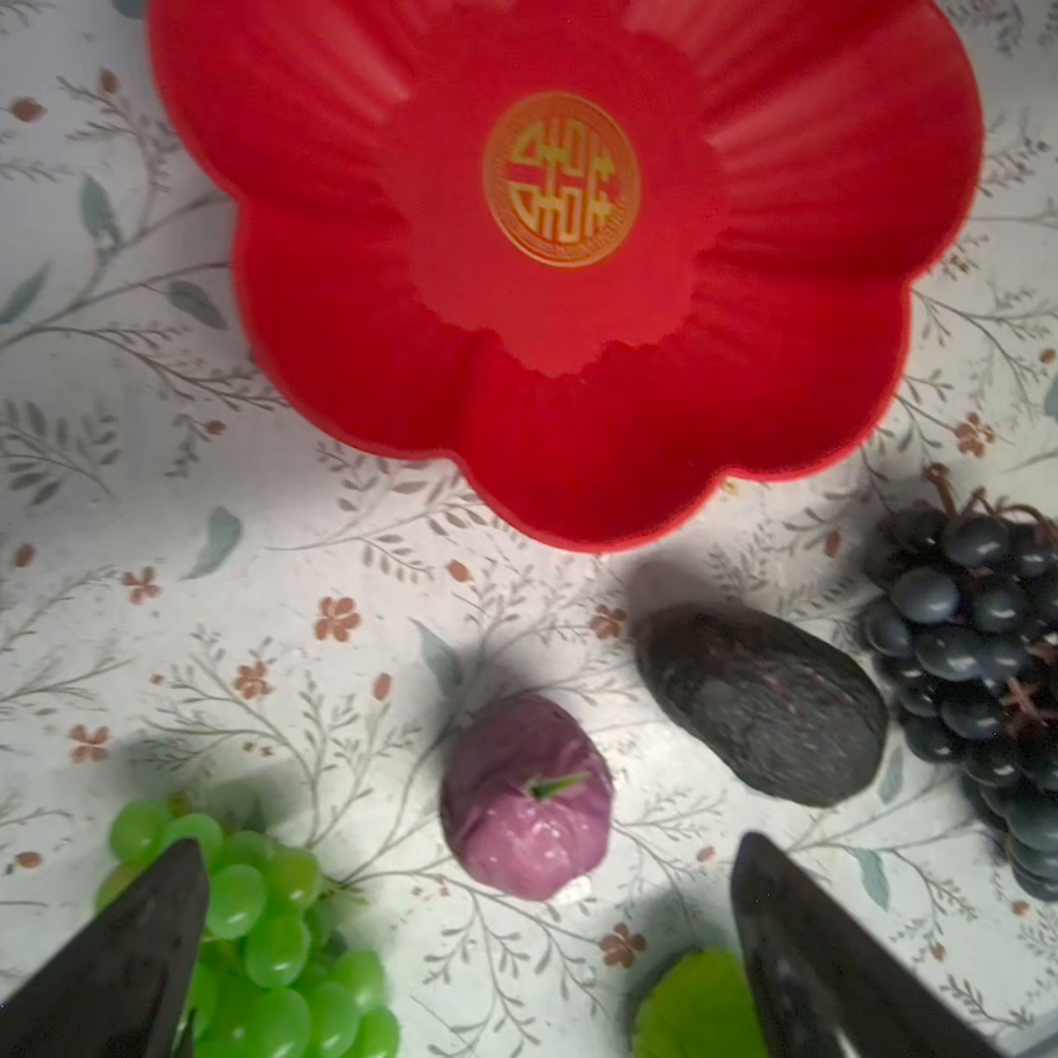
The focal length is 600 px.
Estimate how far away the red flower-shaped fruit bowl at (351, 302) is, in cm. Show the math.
Physical size ~ 21.5 cm
Edge pixels: (233, 277), (920, 277)
Size in the image = 920 - 233 = 687 px
Depth = focal length * physical size / size in the image = 600 * 21.5 / 687 = 18.8 cm
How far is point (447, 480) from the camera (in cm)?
22.4
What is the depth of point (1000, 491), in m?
0.26
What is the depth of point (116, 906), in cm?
7.7
